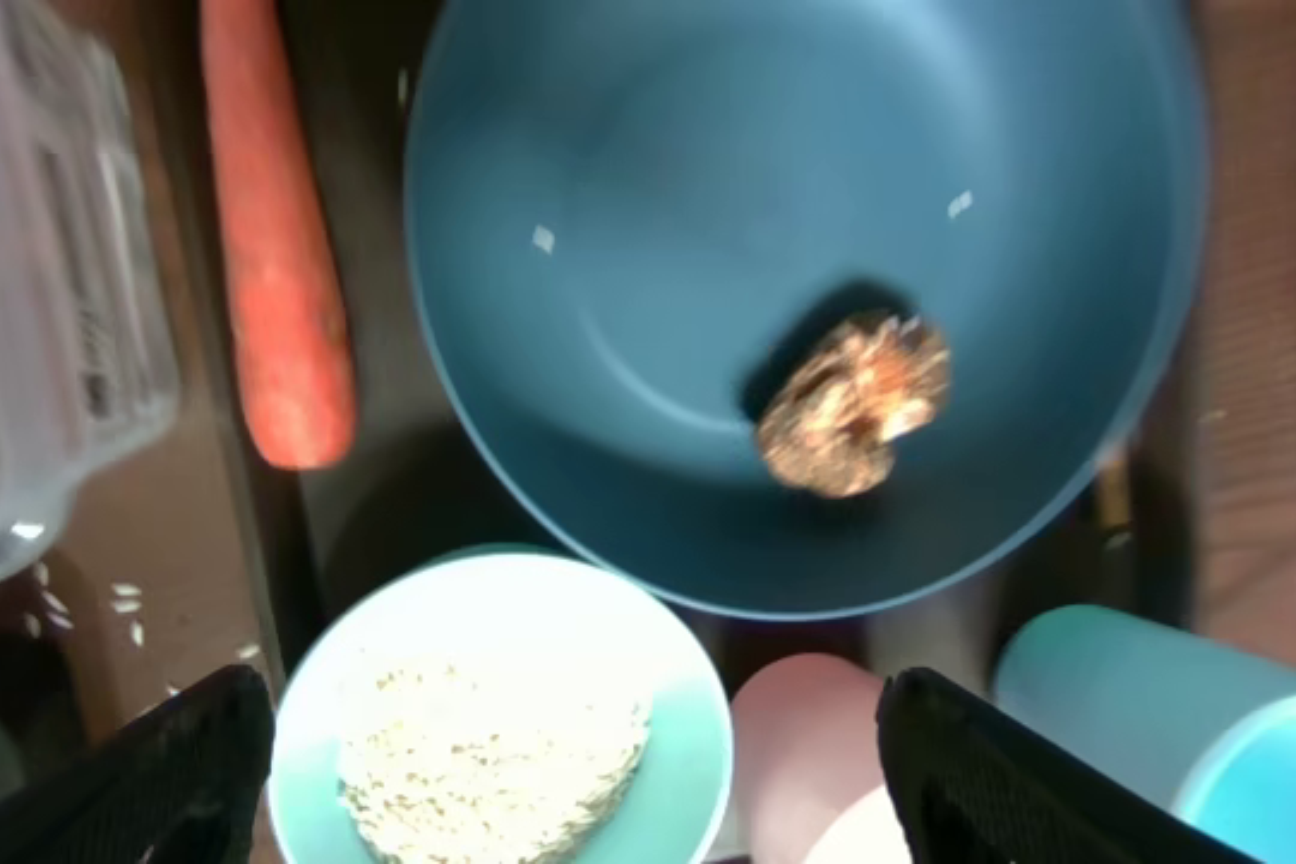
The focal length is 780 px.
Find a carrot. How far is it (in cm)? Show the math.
Position in the image: (279, 267)
Edges: (224, 238), (324, 226)
Apparent span = √((324 - 224)² + (238 - 226)²) = 101 px
Actual span ≈ 2.4 cm
Depth = focal length · actual span / apparent span = 780 · 2.4 / 101 = 18.5 cm
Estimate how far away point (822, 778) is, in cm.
18.7
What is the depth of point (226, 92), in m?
0.19
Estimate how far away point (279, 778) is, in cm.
19.2
